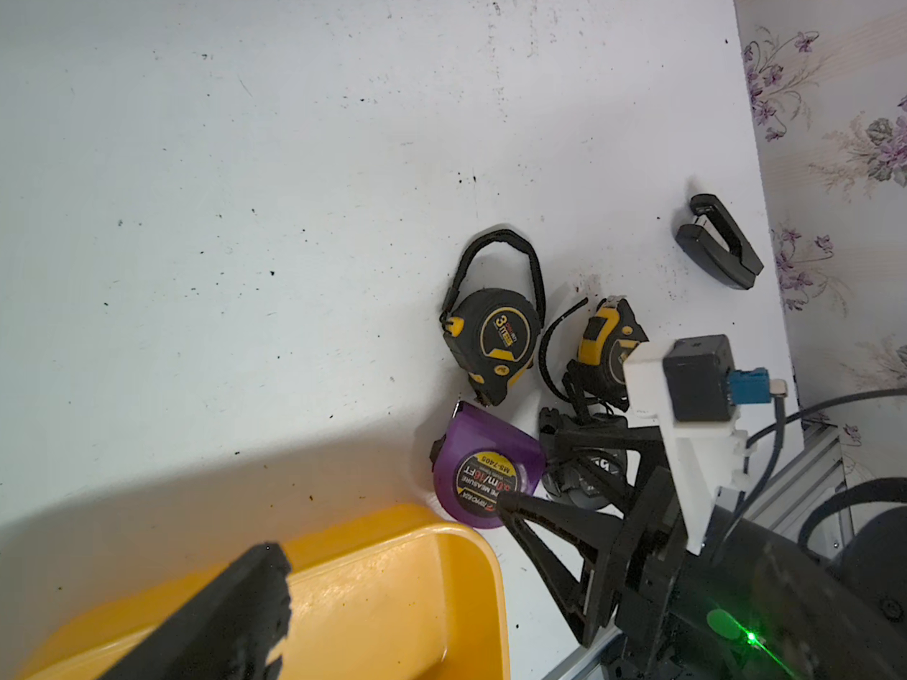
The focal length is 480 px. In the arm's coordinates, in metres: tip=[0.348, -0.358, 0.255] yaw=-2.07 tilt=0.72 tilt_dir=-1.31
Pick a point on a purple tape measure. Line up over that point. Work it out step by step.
Purple tape measure: pixel (485, 471)
Going straight down, the gripper lands at: (314, 381)
Error right in the picture ≈ 0.095 m
Error up in the picture ≈ -0.057 m
Picture right, in the arm's axes = (cos(yaw), sin(yaw)) = (cos(-2.07), sin(-2.07)) = (-0.479, -0.878)
Picture up, in the arm's axes = (-sin(yaw), cos(yaw)) = (0.878, -0.479)
Move = error right × picture right + error up × picture up = 0.095 × (-0.479, -0.878) + (-0.057) × (0.878, -0.479) = (-0.096, -0.056) m
Target = tip + move = (0.348, -0.358) + (-0.096, -0.056) = (0.252, -0.414) m
Distance to move = √((-0.096)² + (-0.056)²) = 0.111 m
Lined up to begin with (within 0.02 m)? 0.111 ≥ 0.02, so no
